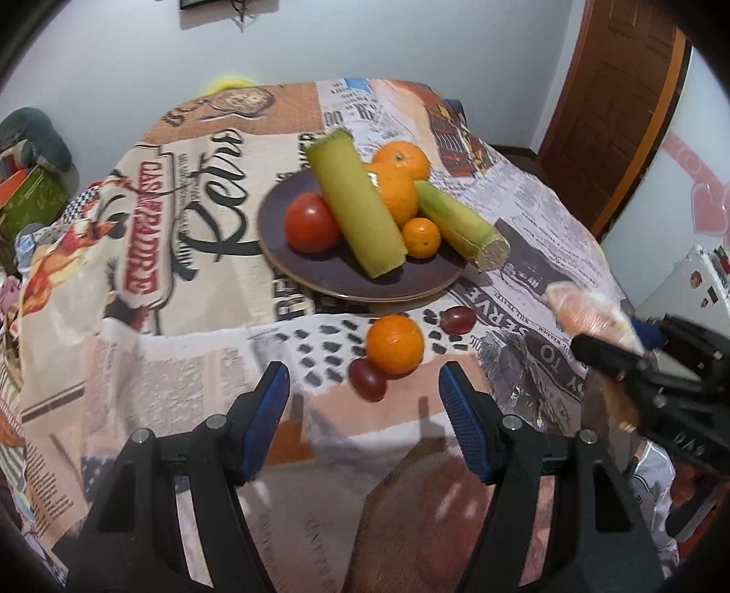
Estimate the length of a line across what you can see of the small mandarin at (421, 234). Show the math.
Real size ≈ 3.5 cm
Opposite edges: (415, 217), (429, 258)
Size in pixels = sqrt((429 - 415)^2 + (258 - 217)^2) = 43 px
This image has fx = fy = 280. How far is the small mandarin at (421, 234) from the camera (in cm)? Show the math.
Distance from the camera = focal length * real size / size in pixels = 280 * 3.5 / 43 = 22.8 cm
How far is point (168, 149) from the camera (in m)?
0.310
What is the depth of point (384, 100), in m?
0.438
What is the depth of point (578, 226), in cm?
32.2
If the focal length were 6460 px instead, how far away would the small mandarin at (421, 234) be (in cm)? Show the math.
Distance from the camera = focal length * real size / size in pixels = 6460 * 3.5 / 43 = 525.8 cm
